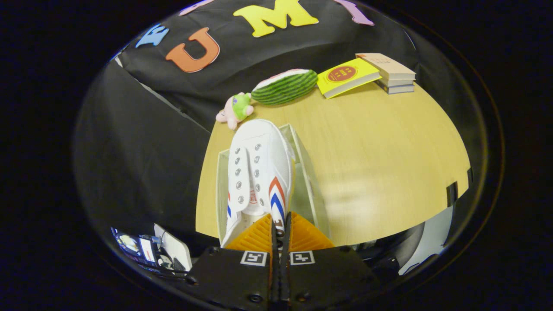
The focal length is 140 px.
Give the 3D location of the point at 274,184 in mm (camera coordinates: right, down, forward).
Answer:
(-6, 31, 135)

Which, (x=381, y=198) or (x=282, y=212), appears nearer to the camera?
(x=282, y=212)

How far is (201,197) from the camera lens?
49.4 cm

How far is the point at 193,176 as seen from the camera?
2.951ft

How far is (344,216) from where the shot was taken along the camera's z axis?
0.932 ft

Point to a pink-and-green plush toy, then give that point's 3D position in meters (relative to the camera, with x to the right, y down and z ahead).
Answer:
[236, 109], at (-0.188, -0.229, 0.538)

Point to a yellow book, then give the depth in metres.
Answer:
(348,77), 0.404 metres

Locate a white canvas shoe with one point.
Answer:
(255, 172)

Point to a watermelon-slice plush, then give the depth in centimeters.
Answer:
(285, 87), 46.6 centimeters

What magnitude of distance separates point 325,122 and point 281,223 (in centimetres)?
42.2

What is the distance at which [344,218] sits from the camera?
0.926 ft

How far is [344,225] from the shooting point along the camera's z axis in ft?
0.89

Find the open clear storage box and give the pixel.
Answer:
[308,172]

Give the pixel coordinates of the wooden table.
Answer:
(379,164)

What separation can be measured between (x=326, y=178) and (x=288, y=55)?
0.67 metres

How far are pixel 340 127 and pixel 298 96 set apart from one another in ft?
0.78

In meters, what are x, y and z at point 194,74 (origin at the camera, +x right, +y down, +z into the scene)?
(-0.482, -0.532, 0.517)

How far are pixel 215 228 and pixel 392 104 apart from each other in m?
0.85

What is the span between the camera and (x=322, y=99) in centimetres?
51.3

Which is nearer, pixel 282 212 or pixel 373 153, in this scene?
pixel 282 212

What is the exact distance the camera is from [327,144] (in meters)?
0.40

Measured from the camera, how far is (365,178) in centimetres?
31.0
